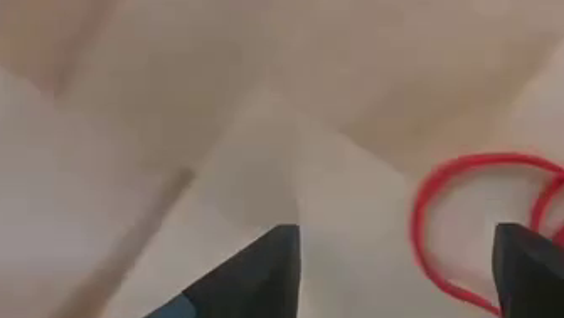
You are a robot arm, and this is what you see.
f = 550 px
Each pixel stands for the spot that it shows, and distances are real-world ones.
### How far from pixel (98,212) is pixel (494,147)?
It comes to 3.2 in.

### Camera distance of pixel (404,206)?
About 4.5 in.

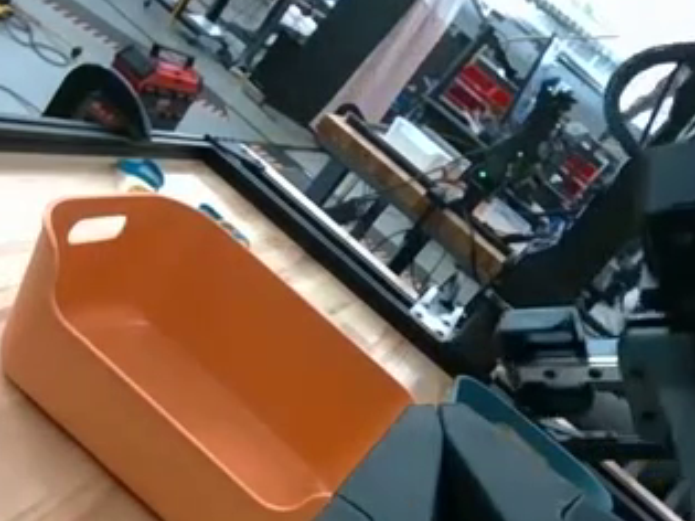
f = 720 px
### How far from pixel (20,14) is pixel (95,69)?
It comes to 156.5 in.

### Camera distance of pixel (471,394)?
About 20.7 in.

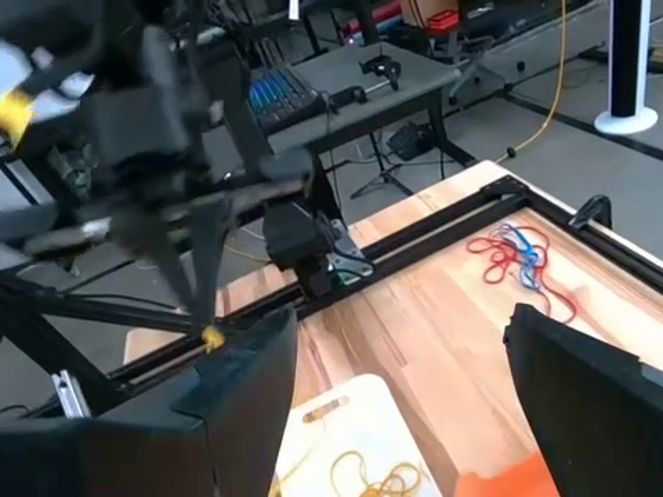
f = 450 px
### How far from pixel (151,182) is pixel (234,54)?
It comes to 13.8 in.

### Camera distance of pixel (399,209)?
About 33.7 in.

